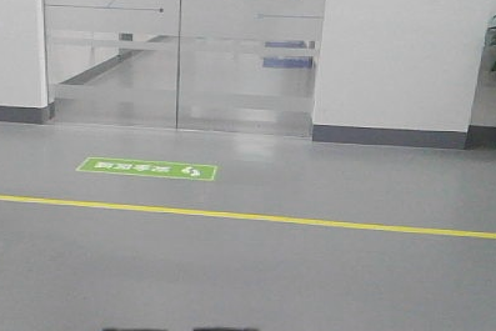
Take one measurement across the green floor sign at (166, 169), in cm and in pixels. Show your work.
True size ≈ 74.1 cm
Edges: (82, 163), (215, 173)
Size in the image = sqrt((215 - 82)^2 + (173 - 163)^2) = 133 px
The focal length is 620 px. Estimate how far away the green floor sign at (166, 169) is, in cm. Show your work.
Depth = focal length * true size / size in the image = 620 * 74.1 / 133 = 345.4 cm
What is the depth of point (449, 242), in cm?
253.5
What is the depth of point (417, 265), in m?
2.320
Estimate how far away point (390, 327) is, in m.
1.904
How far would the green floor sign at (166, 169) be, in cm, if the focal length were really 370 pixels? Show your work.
Depth = focal length * true size / size in the image = 370 * 74.1 / 133 = 206.1 cm
